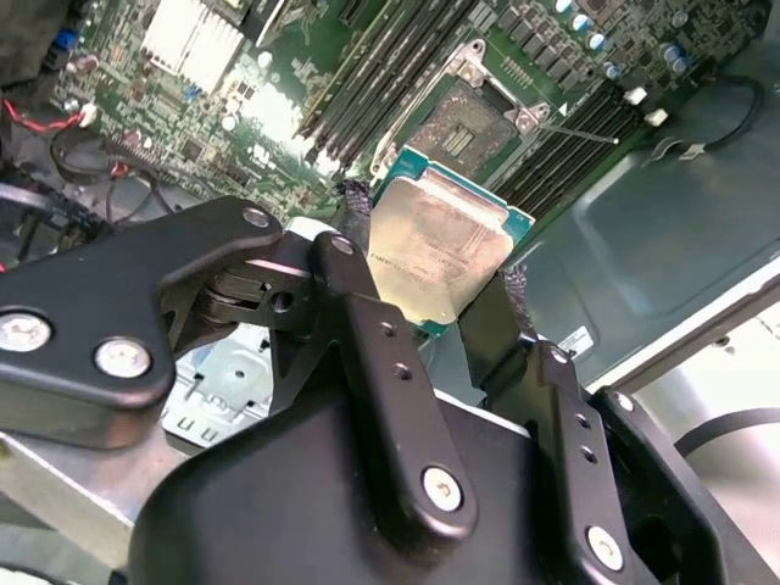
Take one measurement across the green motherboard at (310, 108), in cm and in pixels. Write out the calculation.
Real span ≈ 38.0 cm
Opposite edges: (62, 108), (677, 108)
Span in pixels = 677 − 62 = 615 px
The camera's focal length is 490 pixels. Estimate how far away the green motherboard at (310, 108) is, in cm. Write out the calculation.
Distance from the camera = focal length × real span ÷ span in pixels = 490 × 38.0 ÷ 615 = 30.3 cm
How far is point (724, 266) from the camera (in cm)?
21.1
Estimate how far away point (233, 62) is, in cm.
28.5
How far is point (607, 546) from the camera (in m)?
0.067
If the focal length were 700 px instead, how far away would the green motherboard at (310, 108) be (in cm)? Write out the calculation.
Distance from the camera = focal length × real span ÷ span in pixels = 700 × 38.0 ÷ 615 = 43.3 cm
